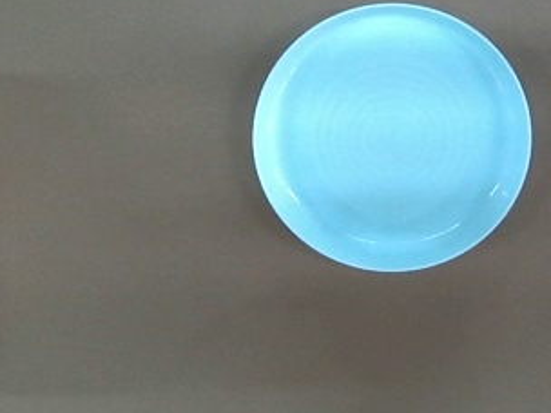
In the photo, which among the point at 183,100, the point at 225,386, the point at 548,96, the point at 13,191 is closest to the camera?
the point at 548,96

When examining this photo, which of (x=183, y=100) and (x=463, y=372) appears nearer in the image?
(x=183, y=100)

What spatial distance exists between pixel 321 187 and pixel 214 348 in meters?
0.161

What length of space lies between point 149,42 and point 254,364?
25.5cm

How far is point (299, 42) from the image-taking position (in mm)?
448

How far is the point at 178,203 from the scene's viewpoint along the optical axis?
517 mm

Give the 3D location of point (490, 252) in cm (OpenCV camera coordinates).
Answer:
(15.6, 3.4, 49.4)

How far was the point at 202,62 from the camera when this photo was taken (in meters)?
0.477

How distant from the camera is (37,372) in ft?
1.932

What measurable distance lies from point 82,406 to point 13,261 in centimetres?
13.3

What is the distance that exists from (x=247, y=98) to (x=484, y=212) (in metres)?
0.180

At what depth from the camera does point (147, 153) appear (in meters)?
0.506

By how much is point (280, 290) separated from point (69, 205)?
0.163 m

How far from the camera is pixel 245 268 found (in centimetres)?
52.8

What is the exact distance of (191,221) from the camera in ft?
1.708

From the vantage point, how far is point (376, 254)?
49.6 cm

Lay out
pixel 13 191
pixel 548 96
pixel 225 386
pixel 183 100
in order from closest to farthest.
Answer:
1. pixel 548 96
2. pixel 183 100
3. pixel 13 191
4. pixel 225 386

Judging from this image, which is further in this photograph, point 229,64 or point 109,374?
point 109,374

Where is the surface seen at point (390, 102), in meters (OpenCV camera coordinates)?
(0.077, -0.070, 0.463)

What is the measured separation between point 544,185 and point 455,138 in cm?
7.3

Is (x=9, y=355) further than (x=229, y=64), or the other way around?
(x=9, y=355)

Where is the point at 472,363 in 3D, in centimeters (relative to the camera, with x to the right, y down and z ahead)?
(15.3, 12.2, 53.0)

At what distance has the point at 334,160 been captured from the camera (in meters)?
0.483
